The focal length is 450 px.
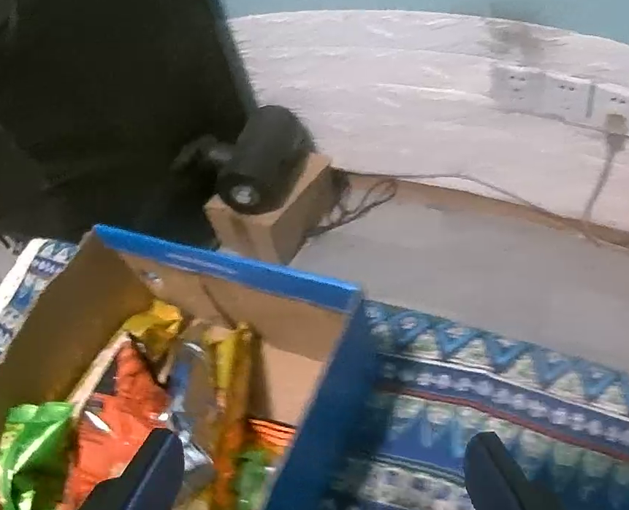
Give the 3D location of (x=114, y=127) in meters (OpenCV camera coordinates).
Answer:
(-0.313, -0.211, 0.645)

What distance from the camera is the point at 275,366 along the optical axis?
1.011 feet

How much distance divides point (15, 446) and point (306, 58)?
72.8 centimetres

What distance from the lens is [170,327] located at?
337 mm

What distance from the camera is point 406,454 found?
24.3 cm

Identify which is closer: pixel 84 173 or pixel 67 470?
pixel 67 470

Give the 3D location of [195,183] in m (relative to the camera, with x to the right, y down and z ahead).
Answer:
(-0.219, -0.136, 0.810)

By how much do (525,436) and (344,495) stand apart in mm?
116

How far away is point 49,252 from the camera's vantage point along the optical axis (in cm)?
46.9

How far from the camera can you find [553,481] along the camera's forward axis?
0.22m

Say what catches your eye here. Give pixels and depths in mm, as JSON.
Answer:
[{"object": "counter", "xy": [525, 435], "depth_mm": 234}]

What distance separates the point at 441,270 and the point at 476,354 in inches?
19.93

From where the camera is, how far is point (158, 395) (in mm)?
237

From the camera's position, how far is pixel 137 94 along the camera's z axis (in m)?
0.67

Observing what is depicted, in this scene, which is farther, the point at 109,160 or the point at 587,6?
the point at 109,160

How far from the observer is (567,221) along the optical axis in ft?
2.42

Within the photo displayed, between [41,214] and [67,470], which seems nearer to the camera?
[67,470]

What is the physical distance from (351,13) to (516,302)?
0.54 metres
